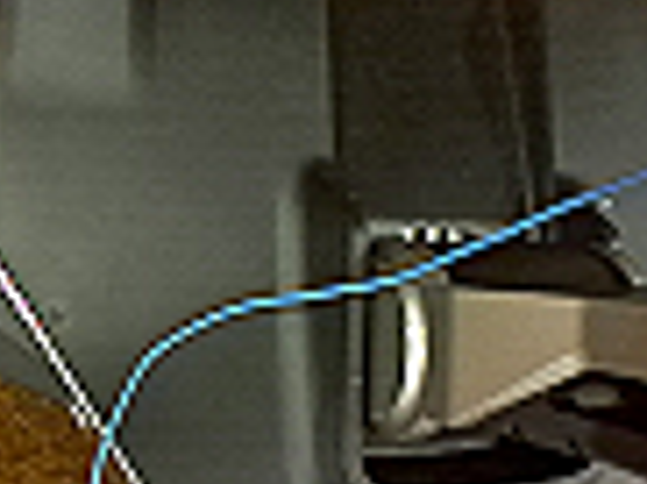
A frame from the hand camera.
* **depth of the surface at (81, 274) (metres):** 0.378
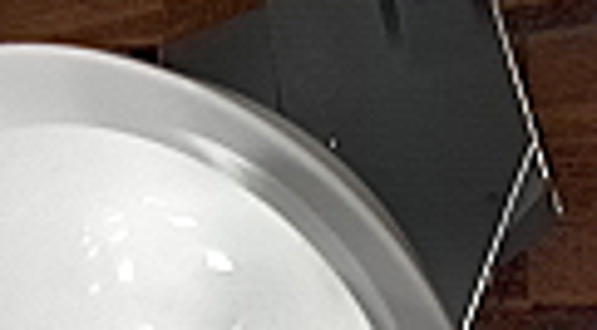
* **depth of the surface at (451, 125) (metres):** 0.402
